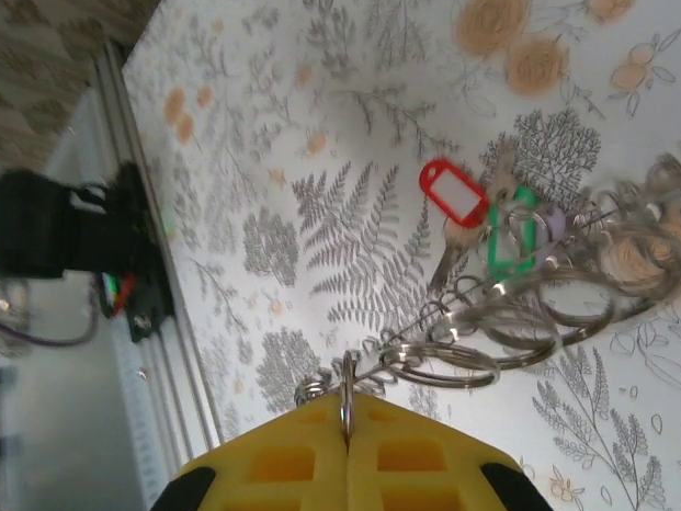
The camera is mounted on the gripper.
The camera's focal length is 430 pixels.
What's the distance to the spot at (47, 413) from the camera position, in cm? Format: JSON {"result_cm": 57.0}
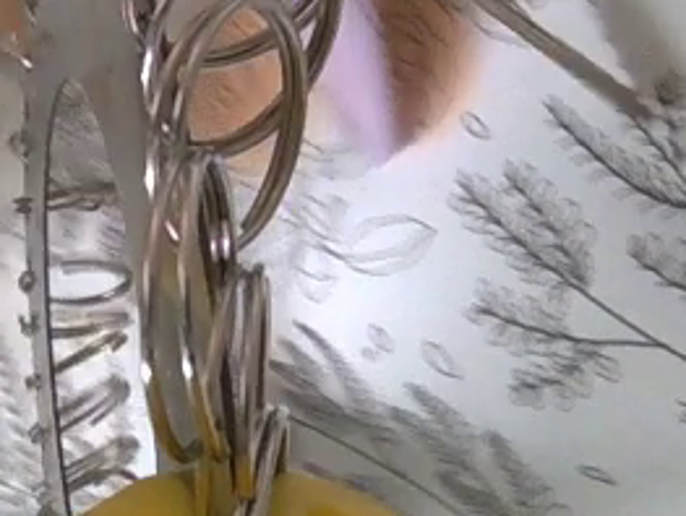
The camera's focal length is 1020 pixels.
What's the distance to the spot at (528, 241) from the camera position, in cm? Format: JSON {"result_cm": 14.9}
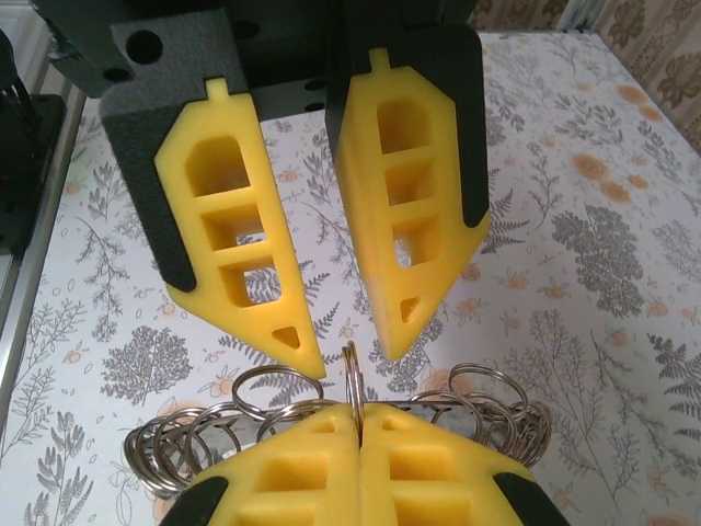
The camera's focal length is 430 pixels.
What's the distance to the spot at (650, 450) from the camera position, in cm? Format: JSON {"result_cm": 31.5}
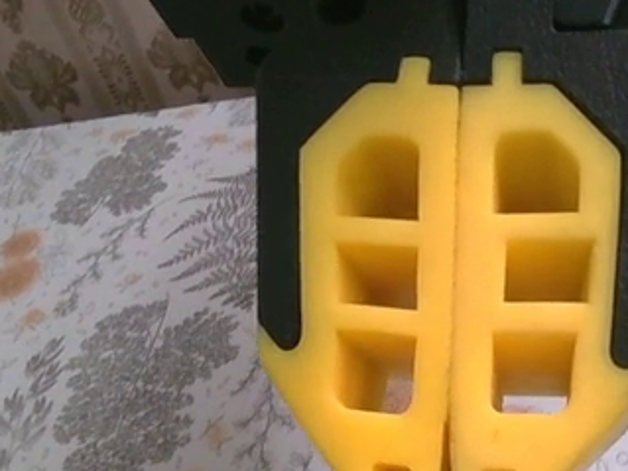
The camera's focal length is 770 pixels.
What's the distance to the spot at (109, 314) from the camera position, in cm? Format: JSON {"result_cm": 51.0}
